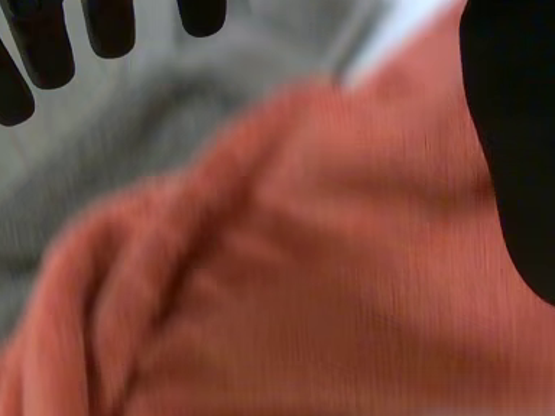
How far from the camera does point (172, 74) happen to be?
334mm

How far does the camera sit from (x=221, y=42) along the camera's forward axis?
338 mm

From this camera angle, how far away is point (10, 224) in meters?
0.316

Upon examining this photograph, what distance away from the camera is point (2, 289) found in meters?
0.328

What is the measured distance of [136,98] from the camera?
32.7 cm

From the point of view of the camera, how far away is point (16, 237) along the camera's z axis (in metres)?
0.317

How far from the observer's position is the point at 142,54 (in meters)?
0.340
